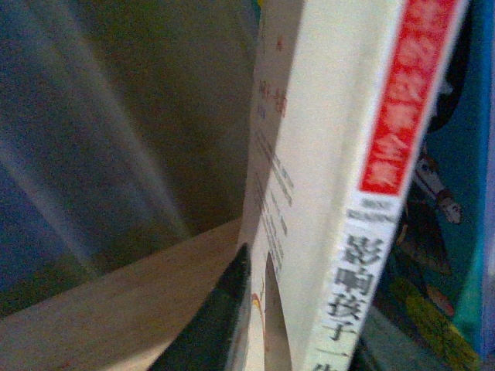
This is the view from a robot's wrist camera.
Prompt: Do we move right or left to line up with the teal-edged book at (x=445, y=233)?
Response: Right.

Prompt: to reach the white paperback book at (x=325, y=154) the gripper should move how much each direction in its frame
Roughly is fine. Say it as you would aloud.
Response: One centimetre right, four centimetres up and two centimetres back.

